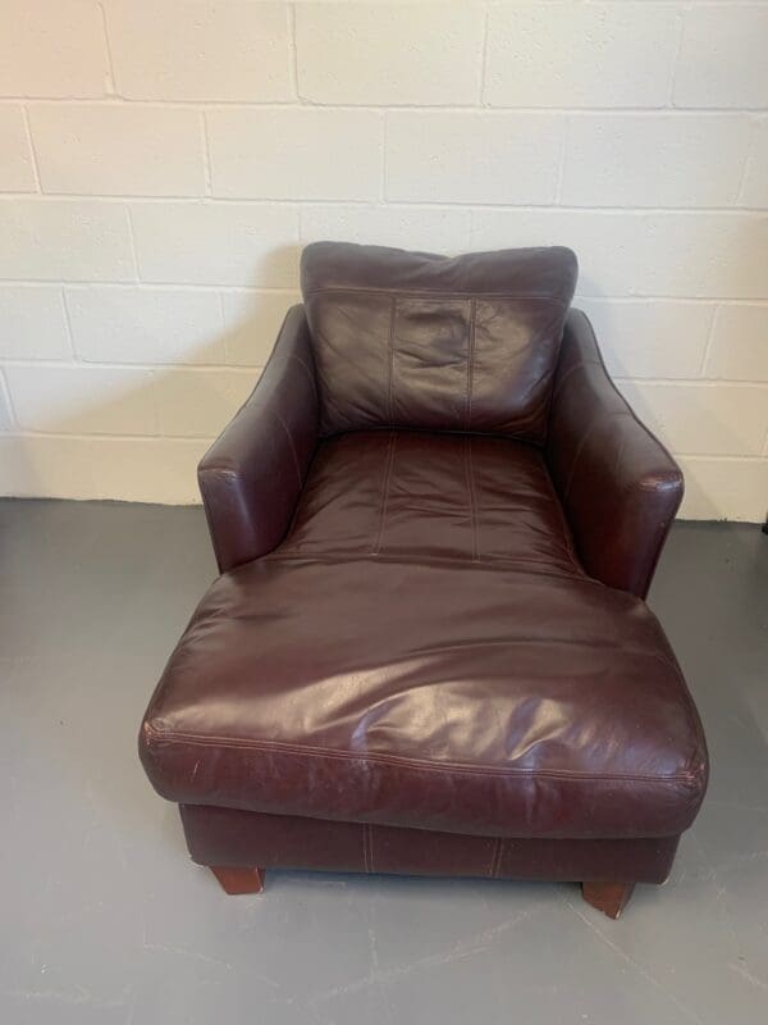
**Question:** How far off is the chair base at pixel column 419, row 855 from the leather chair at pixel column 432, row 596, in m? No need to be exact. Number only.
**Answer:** 0.4

